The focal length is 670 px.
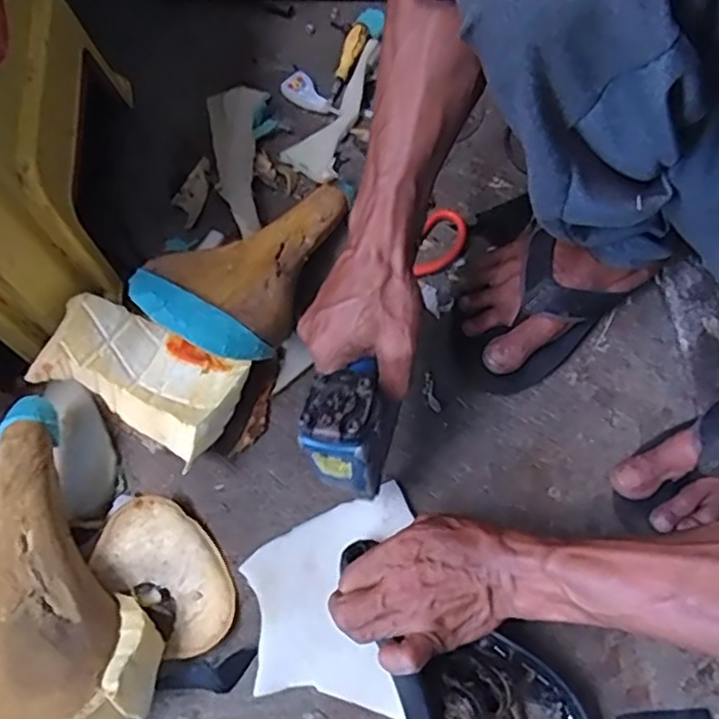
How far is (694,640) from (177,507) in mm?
388

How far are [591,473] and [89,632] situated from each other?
41.6 centimetres

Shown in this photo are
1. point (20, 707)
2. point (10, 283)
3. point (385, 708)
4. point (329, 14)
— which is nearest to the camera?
point (20, 707)

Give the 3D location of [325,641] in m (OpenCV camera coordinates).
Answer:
(-0.026, 0.217, 0.517)

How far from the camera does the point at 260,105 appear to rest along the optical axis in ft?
2.455

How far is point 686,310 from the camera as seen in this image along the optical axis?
0.637 m

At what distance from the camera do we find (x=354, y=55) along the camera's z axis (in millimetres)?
775

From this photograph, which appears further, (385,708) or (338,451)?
(385,708)

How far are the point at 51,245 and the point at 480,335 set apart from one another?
1.254 feet

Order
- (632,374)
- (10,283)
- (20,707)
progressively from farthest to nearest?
(632,374) > (10,283) > (20,707)

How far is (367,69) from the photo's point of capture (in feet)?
2.480

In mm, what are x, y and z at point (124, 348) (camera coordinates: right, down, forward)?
(-208, -10, 593)

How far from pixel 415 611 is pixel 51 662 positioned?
0.830ft

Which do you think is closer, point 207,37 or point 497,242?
point 497,242

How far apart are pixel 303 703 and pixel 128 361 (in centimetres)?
31.6

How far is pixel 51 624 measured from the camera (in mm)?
476

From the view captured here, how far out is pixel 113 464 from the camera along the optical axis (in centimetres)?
59.3

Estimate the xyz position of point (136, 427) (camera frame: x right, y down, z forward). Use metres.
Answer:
(-0.194, 0.059, 0.583)

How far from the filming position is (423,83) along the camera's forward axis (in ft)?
1.409

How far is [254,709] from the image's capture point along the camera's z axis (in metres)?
0.510

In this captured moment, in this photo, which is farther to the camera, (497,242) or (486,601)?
(497,242)

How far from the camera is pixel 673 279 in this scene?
65.0 cm

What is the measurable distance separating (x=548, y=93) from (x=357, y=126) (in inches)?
17.52
